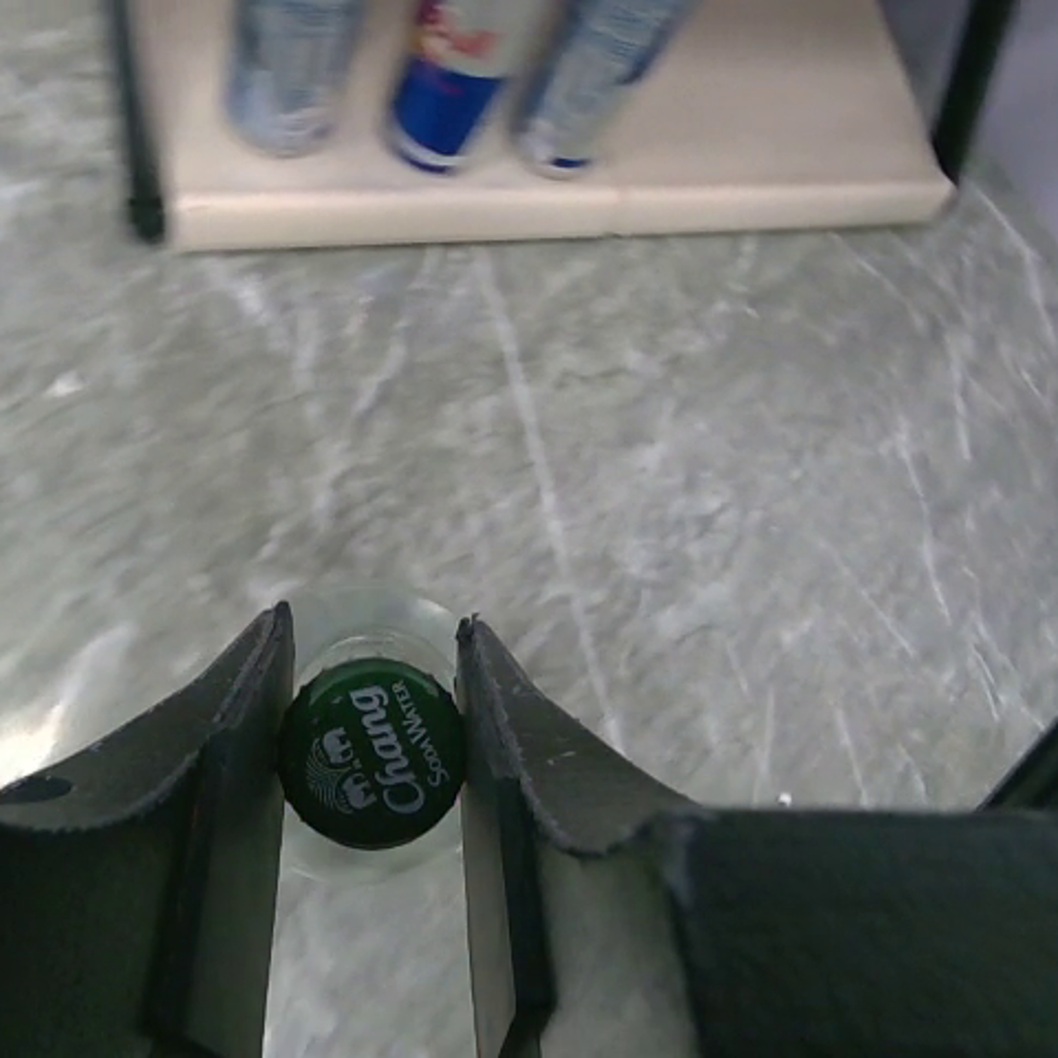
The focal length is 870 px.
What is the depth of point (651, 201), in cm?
45.6
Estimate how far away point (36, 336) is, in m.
0.373
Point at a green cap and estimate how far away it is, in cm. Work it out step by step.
Location: (373, 732)
Edges: (281, 754), (463, 754)
Span in pixels = 463 - 281 = 182 px
Real span ~ 1.8 cm
Depth = focal length * real span / span in pixels = 870 * 1.8 / 182 = 8.6 cm
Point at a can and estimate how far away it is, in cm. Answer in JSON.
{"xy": [609, 42], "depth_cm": 35.9}
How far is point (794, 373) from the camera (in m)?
0.482
